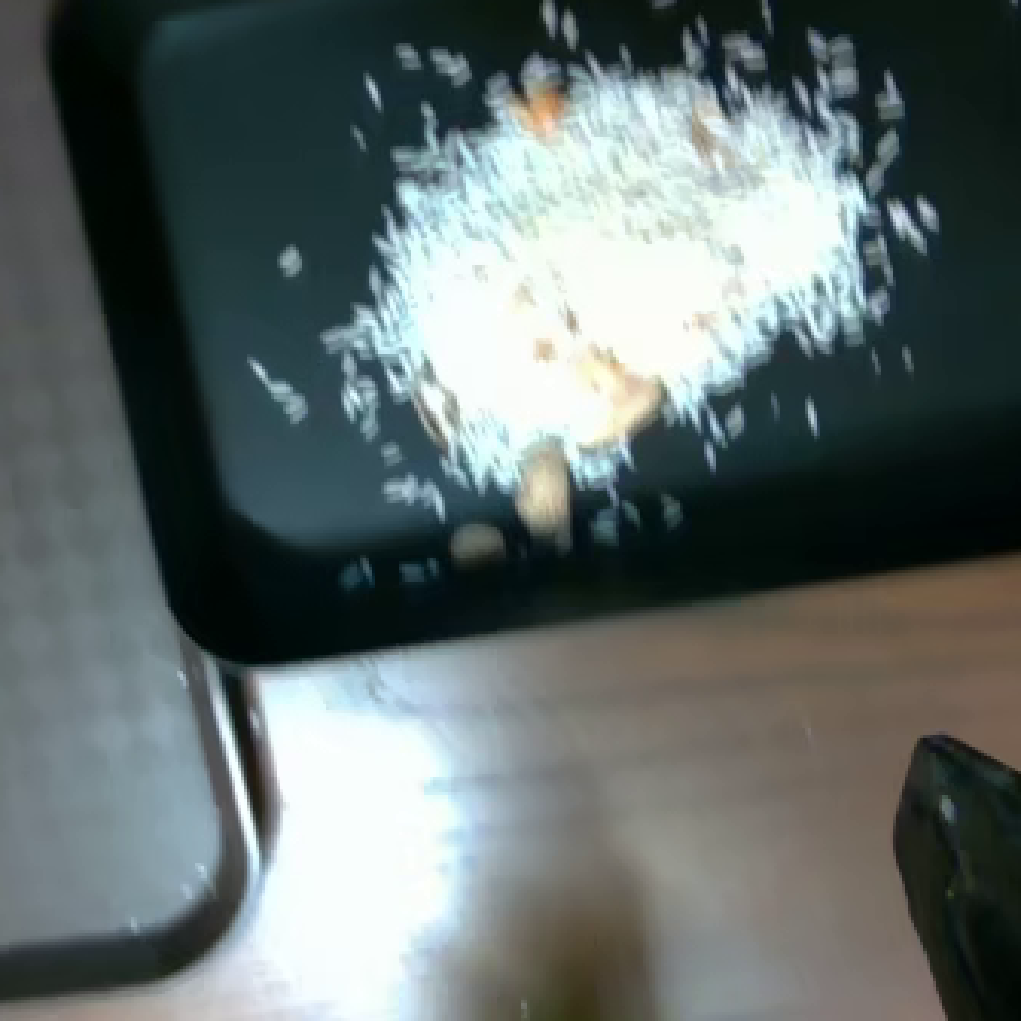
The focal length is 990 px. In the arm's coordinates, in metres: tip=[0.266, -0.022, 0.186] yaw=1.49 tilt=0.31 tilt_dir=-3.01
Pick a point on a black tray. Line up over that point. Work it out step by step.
Black tray: pixel (1019, 431)
Where the gripper would land: (439, 504)
Gap right in the picture ≈ 0.162 m
Gap up in the picture ≈ 0.023 m
Picture right, in the arm's axes = (cos(yaw), sin(yaw)) = (cos(1.49), sin(1.49)) = (0.081, 0.997)
Picture up, in the arm's axes = (-sin(yaw), cos(yaw)) = (-0.997, 0.081)
Move = gap right * picture right + gap up * picture up = 0.162 * (0.081, 0.997) + 0.023 * (-0.997, 0.081) = (-0.010, 0.163) m
Target = tip + move = (0.266, -0.022) + (-0.010, 0.163) = (0.256, 0.141) m
Length of the move = sqrt((-0.010)^2 + 0.163^2) = 0.163 m
Lined up before the move (within 0.02 m)? 0.163 >= 0.02, so no
